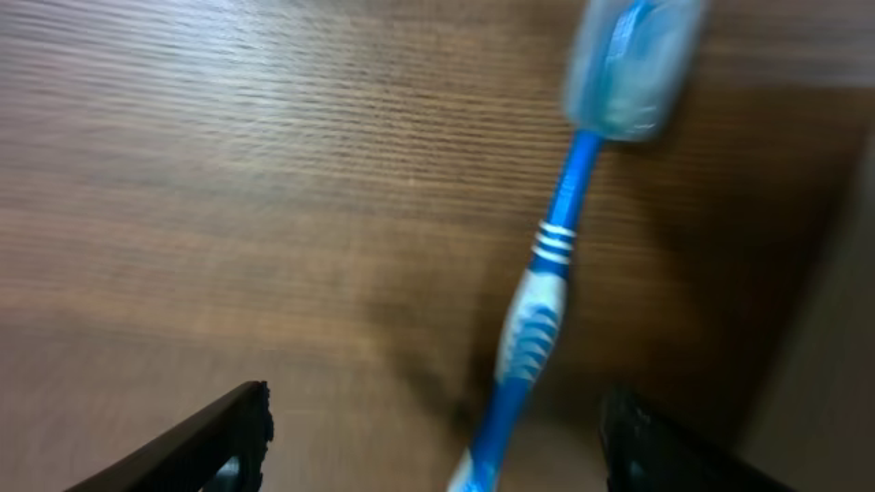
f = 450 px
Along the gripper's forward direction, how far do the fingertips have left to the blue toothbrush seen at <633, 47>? about 3 cm
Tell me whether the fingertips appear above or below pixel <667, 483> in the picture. above
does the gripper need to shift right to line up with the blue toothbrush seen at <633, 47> yes
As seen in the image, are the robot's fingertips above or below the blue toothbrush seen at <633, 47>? below
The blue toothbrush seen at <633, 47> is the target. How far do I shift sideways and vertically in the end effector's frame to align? 4 cm to the right and 7 cm up
